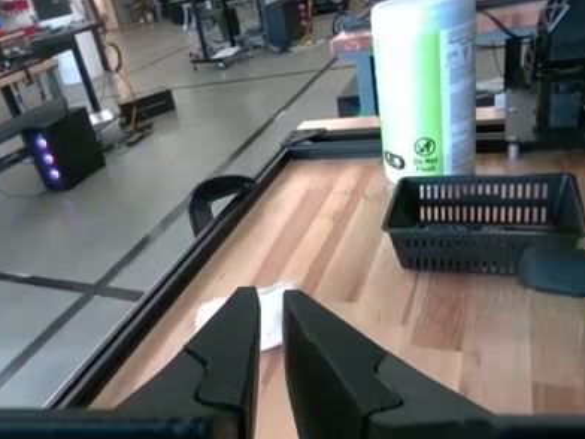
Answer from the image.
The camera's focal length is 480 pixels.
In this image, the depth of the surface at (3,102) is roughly 3.545 metres.
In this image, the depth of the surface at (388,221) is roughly 0.465 metres.
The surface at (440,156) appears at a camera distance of 0.593 metres.
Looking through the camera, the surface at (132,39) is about 6.248 metres away.
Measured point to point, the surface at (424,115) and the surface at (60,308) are 1.977 metres apart.
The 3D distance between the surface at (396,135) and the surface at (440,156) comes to 0.057 metres.
